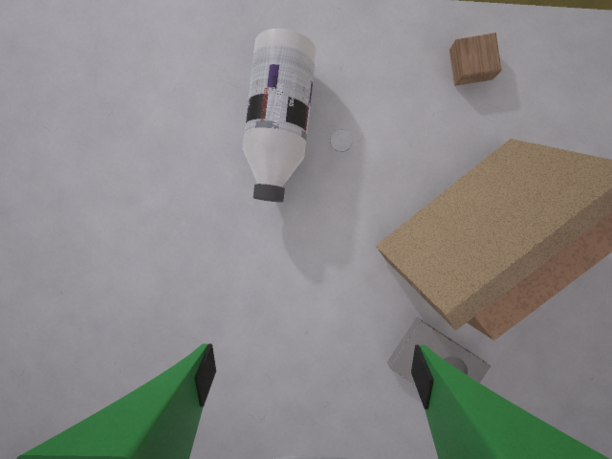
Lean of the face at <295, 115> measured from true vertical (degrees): 45°
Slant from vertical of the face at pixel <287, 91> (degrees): 67°
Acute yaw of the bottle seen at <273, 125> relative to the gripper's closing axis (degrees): 83°
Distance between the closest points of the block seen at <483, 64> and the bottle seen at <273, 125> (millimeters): 137 millimeters
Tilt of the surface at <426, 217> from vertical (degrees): 35°
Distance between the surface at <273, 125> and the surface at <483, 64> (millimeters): 212 millimeters
